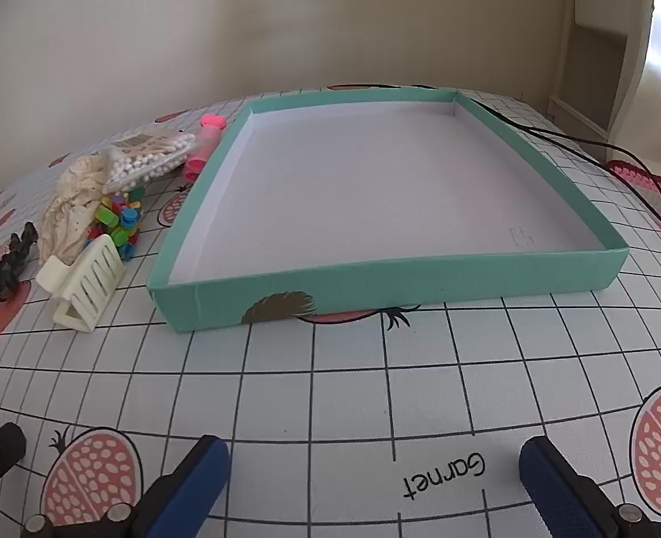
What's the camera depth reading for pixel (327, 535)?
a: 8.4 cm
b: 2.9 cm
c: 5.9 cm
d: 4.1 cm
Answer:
a
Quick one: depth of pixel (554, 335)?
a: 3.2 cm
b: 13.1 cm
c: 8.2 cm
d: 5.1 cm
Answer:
b
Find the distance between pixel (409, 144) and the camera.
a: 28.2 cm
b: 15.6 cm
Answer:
a
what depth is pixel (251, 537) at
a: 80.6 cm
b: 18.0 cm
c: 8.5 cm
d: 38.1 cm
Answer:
c
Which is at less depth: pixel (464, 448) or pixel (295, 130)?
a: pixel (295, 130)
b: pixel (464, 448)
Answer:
b
